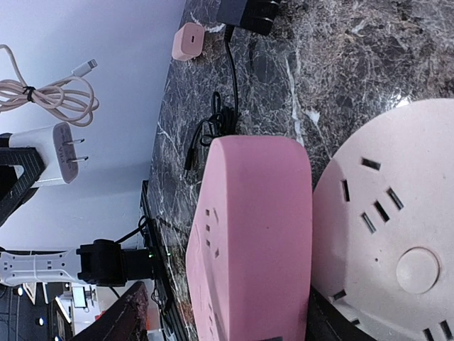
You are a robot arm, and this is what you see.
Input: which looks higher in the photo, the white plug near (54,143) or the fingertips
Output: the white plug near (54,143)
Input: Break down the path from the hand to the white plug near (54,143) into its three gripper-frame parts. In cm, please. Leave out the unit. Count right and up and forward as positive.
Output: (-10.7, 4.7, 6.3)
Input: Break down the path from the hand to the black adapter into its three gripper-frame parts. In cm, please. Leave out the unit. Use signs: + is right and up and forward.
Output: (2.3, 12.2, 11.6)
